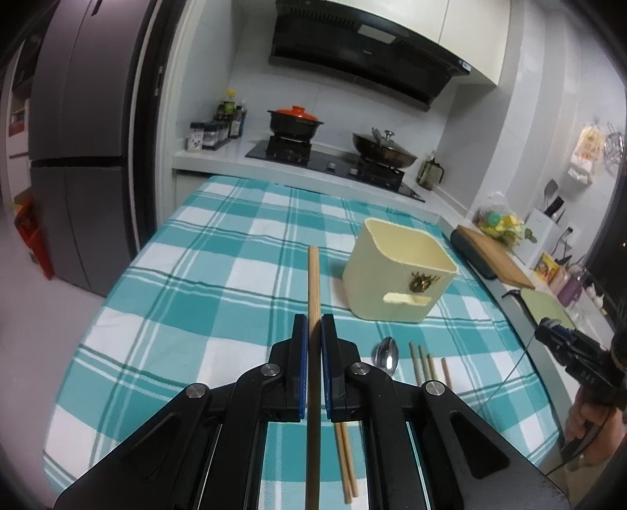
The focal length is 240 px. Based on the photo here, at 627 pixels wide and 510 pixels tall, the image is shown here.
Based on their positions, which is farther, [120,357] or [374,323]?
[374,323]

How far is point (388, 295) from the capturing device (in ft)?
1.176

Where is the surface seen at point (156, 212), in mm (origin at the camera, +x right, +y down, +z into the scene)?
(-549, -169, 720)

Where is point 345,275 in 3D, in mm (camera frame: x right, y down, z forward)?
(62, 29, 448)

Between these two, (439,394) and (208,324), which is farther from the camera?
(208,324)

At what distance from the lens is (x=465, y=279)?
2.010 feet

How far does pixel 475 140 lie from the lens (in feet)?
2.925

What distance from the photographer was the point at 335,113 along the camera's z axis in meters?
1.128

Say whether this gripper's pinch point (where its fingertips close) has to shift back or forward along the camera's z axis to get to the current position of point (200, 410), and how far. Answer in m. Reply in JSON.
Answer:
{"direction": "back", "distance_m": 0.078}

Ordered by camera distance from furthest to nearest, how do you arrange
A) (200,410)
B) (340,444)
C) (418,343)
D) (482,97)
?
(482,97), (418,343), (340,444), (200,410)

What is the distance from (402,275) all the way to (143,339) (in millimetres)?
368

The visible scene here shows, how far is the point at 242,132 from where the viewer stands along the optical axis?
1.151m

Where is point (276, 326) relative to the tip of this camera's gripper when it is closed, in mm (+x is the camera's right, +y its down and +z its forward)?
(-49, 60, 201)

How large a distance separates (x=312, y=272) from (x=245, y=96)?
4.243 ft

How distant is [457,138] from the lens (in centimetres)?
103.1

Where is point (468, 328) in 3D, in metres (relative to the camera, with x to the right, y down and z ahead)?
(0.335, 0.147, 0.426)

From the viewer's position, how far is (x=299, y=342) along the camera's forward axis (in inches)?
3.60

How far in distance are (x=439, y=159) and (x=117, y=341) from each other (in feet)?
5.131

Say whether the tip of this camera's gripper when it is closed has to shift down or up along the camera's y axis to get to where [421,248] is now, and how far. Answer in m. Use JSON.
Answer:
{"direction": "up", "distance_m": 0.057}

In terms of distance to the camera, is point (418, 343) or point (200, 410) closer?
point (200, 410)

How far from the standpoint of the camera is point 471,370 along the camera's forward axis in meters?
0.332

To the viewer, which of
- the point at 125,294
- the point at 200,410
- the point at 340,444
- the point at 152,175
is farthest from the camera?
the point at 152,175

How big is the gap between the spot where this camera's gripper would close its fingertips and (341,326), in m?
0.246

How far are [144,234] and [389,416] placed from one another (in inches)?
38.82

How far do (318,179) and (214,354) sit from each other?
0.651 metres

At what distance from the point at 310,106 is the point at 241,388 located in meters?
1.343

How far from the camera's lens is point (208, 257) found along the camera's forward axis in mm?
406
